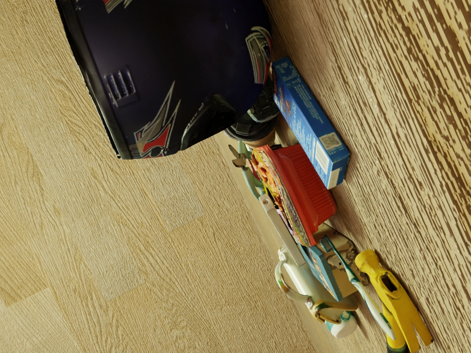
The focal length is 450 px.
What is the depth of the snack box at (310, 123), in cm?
57.0
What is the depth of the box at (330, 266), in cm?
77.1
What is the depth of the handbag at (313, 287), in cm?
85.7
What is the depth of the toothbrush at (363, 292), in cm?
61.0
